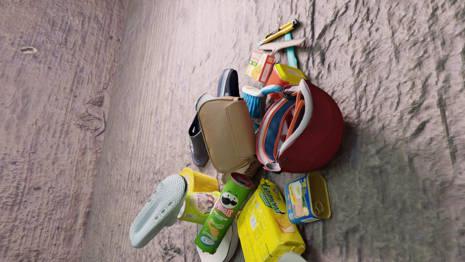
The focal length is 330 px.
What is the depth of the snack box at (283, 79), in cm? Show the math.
Edges: (269, 94), (301, 71)
Physical size parallel to the image plane ≈ 10.7 cm
Size in pixels = sqrt((301 - 269)^2 + (94 - 71)^2) = 39 px
Distance = focal length * physical size / size in pixels = 330 * 10.7 / 39 = 90.5 cm
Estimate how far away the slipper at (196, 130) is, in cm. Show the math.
Edges: (204, 93), (198, 167)
Physical size parallel to the image plane ≈ 27.1 cm
Size in pixels = sqrt((204 - 198)^2 + (167 - 93)^2) = 74 px
Distance = focal length * physical size / size in pixels = 330 * 27.1 / 74 = 120.9 cm
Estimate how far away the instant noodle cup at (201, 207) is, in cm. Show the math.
Edges: (215, 191), (200, 224)
Physical size parallel to the image plane ≈ 10.7 cm
Size in pixels = sqrt((215 - 200)^2 + (224 - 191)^2) = 36 px
Distance = focal length * physical size / size in pixels = 330 * 10.7 / 36 = 98.1 cm
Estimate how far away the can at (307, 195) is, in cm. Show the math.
Edges: (308, 173), (316, 220)
Physical size parallel to the image plane ≈ 10.9 cm
Size in pixels = sqrt((316 - 308)^2 + (220 - 173)^2) = 48 px
Distance = focal length * physical size / size in pixels = 330 * 10.9 / 48 = 74.9 cm
